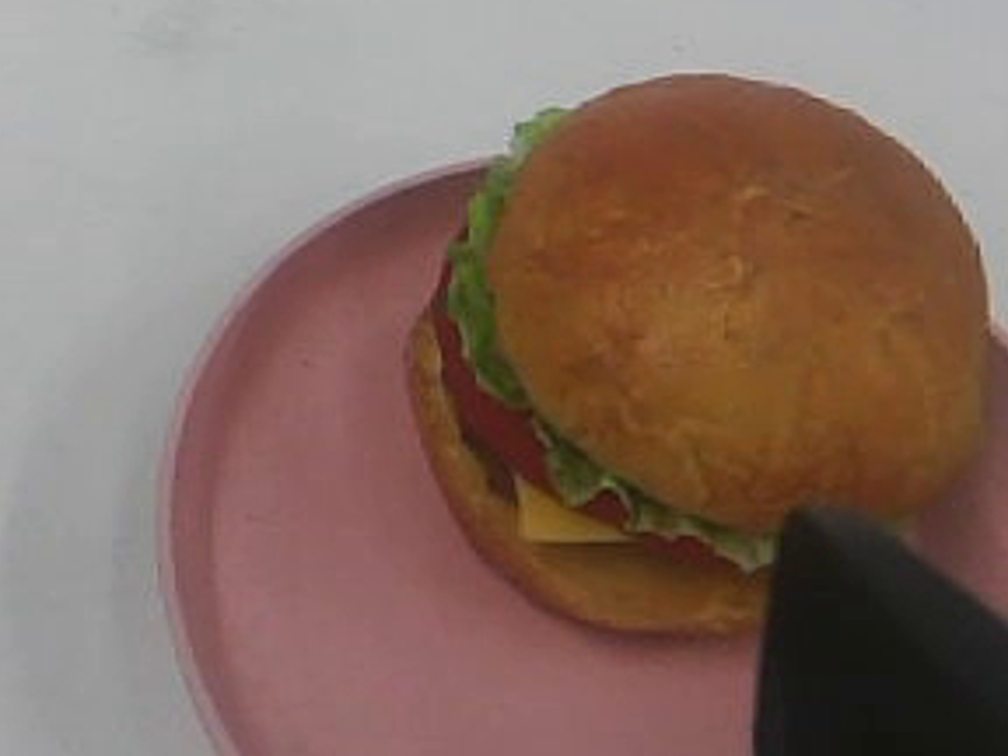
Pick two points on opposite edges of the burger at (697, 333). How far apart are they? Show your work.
Real size ≈ 11.7 cm
Edges: (446, 500), (934, 178)
Apparent size = √((934 - 446)² + (500 - 178)²) = 585 px
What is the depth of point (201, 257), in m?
0.440
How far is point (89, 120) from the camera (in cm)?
47.4
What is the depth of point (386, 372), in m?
0.407
